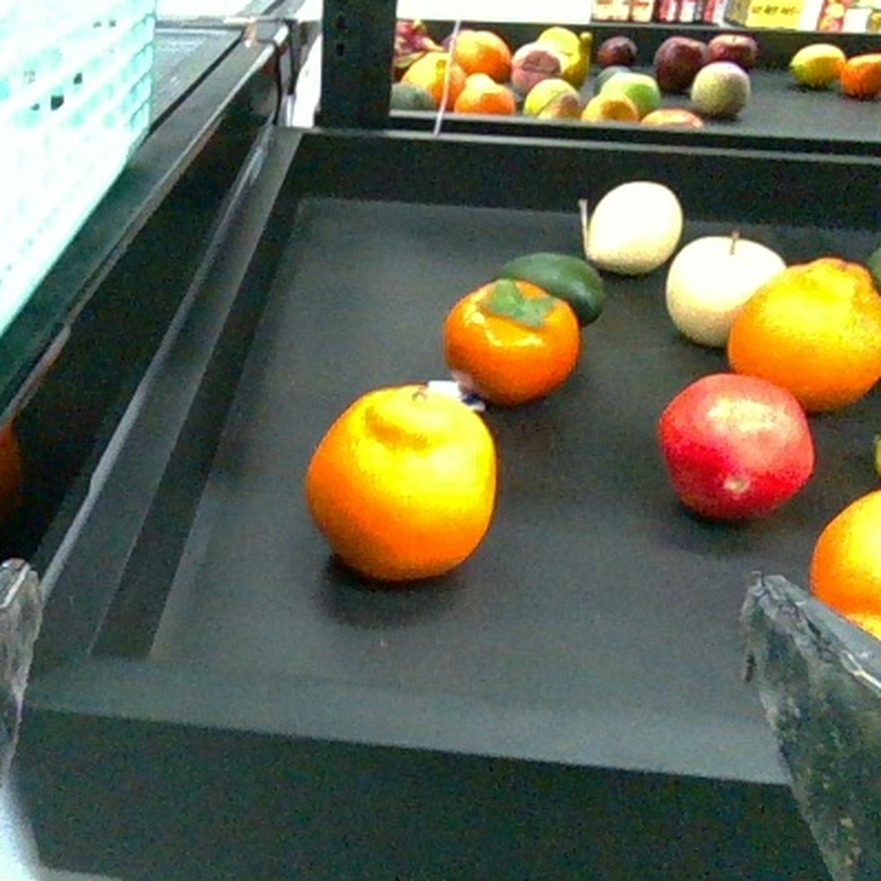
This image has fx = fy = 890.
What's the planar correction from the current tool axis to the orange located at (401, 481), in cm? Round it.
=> Right 4 cm, down 17 cm
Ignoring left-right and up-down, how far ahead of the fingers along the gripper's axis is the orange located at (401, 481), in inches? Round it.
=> 11 in
